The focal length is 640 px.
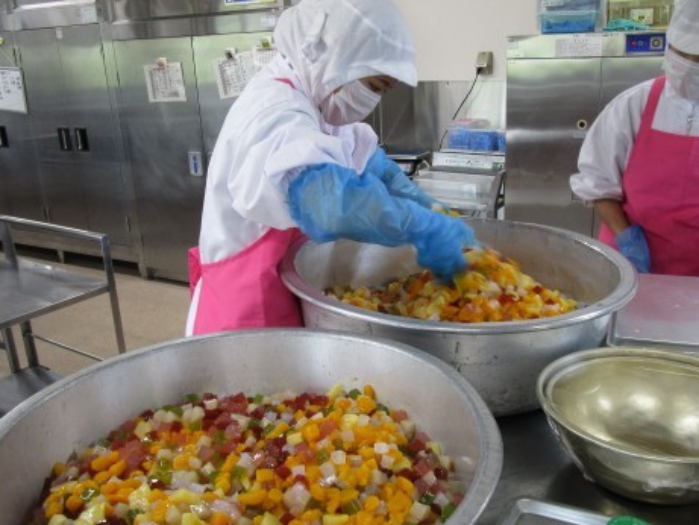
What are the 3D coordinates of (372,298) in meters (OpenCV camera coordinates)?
(0.05, 0.08, 1.44)

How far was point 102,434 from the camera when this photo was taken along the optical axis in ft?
3.38

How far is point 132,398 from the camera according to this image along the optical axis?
1.06 m

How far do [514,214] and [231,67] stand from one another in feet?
6.60

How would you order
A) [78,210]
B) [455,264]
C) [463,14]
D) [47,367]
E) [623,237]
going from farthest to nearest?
[78,210] > [463,14] > [47,367] > [623,237] > [455,264]

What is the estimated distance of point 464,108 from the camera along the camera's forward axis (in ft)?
14.0

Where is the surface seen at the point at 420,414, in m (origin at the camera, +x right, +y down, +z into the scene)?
(0.11, 0.24, 1.00)

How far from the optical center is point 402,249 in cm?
165

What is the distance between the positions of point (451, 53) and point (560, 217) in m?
1.37

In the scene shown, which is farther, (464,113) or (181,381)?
(464,113)

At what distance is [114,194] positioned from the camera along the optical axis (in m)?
5.07

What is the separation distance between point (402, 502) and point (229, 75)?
3749mm

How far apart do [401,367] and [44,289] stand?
2.26 meters

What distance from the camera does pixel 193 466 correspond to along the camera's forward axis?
0.96 meters

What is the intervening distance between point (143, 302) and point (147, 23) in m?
1.92

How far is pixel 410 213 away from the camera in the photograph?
128 centimetres

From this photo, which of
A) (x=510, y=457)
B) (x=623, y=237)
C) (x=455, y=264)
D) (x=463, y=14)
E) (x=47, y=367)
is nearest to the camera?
(x=510, y=457)

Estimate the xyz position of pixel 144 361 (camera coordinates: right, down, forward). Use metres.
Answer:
(-0.34, 0.16, 1.07)

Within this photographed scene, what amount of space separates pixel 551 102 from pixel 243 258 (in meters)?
2.54

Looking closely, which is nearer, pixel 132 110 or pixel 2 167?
pixel 132 110

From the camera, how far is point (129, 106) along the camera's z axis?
15.5 feet

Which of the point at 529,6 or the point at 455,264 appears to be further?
the point at 529,6

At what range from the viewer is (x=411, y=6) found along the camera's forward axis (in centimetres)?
427
